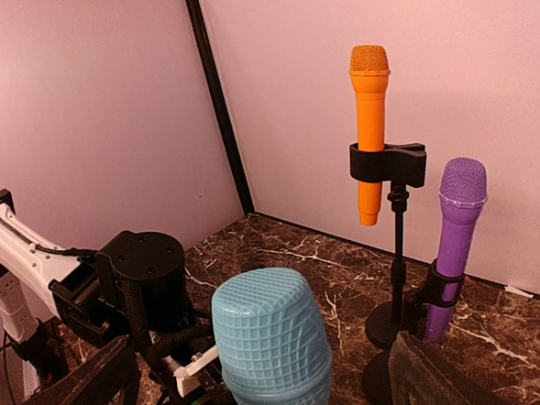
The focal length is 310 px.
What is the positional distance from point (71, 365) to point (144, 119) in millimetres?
662

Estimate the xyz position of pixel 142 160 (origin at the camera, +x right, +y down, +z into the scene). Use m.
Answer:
(-0.359, -0.117, 0.832)

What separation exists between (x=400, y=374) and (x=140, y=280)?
0.172 meters

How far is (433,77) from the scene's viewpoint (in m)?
0.466

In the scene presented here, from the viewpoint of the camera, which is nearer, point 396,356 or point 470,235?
point 396,356

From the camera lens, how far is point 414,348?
0.251ft

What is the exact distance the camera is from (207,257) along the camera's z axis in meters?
0.852

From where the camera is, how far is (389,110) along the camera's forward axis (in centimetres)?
56.3

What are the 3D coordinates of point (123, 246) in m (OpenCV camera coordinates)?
(-0.110, 0.034, 0.217)

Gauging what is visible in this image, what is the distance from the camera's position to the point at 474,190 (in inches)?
9.33

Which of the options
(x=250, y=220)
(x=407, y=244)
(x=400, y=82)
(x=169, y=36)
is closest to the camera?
(x=400, y=82)

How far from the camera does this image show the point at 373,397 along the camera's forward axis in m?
0.374

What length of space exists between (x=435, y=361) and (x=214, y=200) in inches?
38.60

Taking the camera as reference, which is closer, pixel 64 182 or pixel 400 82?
pixel 400 82

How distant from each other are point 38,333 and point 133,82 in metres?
0.675

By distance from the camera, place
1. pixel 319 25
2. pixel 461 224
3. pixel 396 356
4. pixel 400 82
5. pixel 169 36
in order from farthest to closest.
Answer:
1. pixel 169 36
2. pixel 319 25
3. pixel 400 82
4. pixel 461 224
5. pixel 396 356

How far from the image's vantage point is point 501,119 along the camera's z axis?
0.406m

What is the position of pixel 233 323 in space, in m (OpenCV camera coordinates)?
(-0.012, 0.041, 0.101)

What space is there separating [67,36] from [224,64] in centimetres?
46.2

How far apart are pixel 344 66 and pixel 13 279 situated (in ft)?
2.424

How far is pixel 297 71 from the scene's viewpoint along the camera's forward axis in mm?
686

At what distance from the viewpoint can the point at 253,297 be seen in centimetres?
10.4

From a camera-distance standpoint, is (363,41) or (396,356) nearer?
(396,356)
